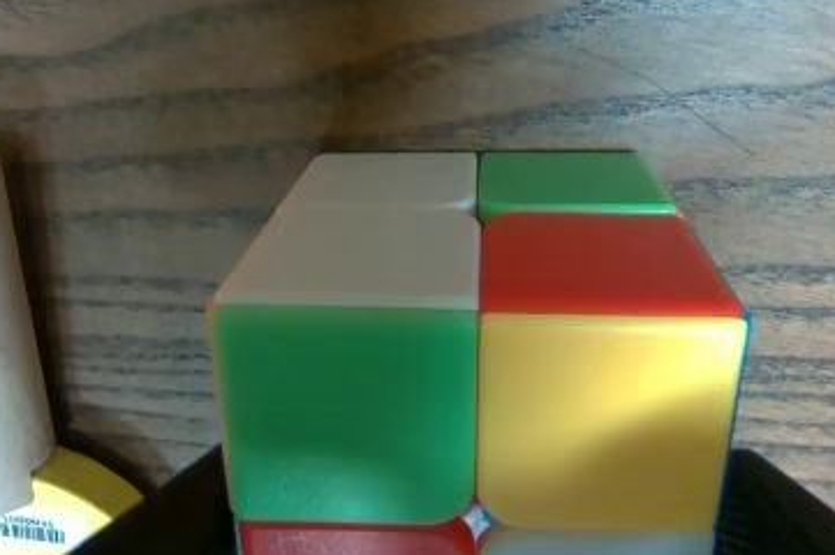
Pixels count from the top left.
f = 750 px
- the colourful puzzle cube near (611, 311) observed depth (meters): 0.068
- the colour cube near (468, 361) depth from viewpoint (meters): 0.068
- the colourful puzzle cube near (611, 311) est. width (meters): 0.024
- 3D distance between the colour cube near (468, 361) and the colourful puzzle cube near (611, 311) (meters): 0.014
